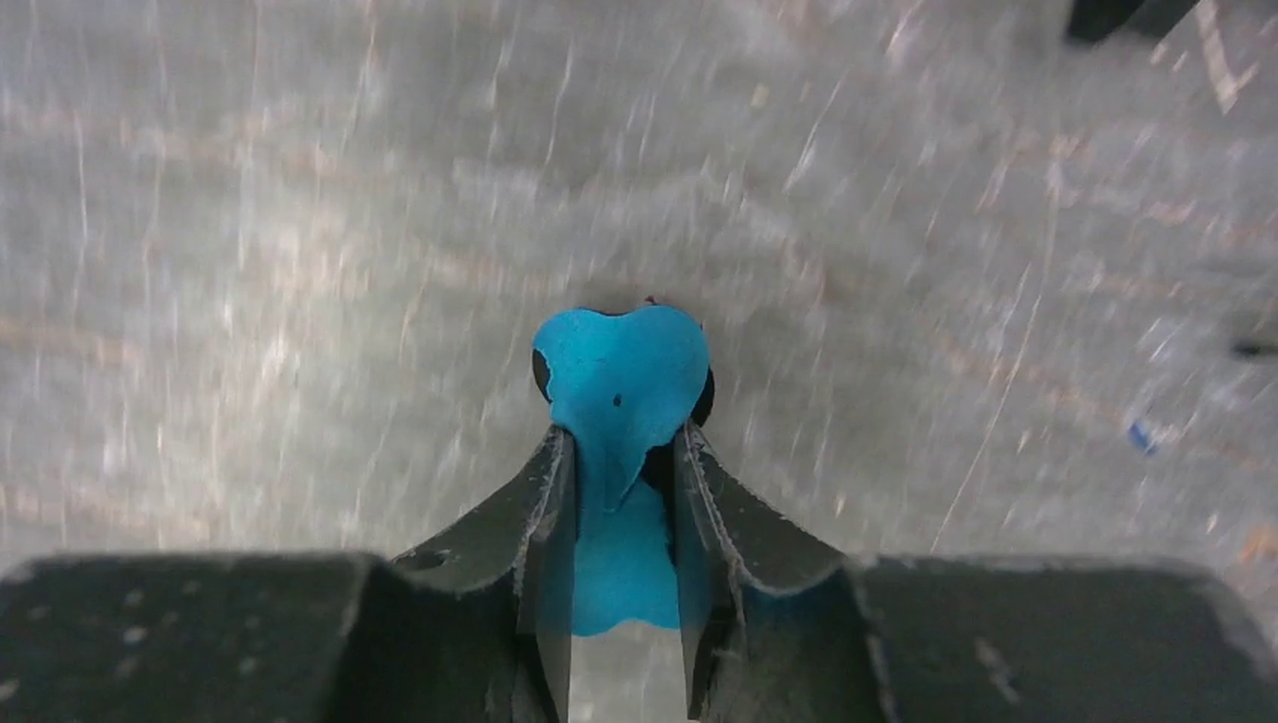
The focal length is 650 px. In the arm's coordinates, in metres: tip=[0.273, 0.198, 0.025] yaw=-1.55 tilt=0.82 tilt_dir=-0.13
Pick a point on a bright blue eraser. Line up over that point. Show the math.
Bright blue eraser: pixel (621, 371)
Where the gripper would land: (628, 436)
Offset right in the picture ≈ -0.004 m
Offset up in the picture ≈ 0.017 m
Picture right, in the arm's axes = (cos(yaw), sin(yaw)) = (cos(-1.55), sin(-1.55)) = (0.021, -1.000)
Picture up, in the arm's axes = (-sin(yaw), cos(yaw)) = (1.000, 0.021)
Move = offset right · picture right + offset up · picture up = -0.004 · (0.021, -1.000) + 0.017 · (1.000, 0.021) = (0.017, 0.004) m
Goal = tip + move = (0.273, 0.198) + (0.017, 0.004) = (0.290, 0.202) m
Length of the move = √(0.017² + 0.004²) = 0.017 m
Lined up already (within 0.02 m)? 0.017 < 0.02, so yes
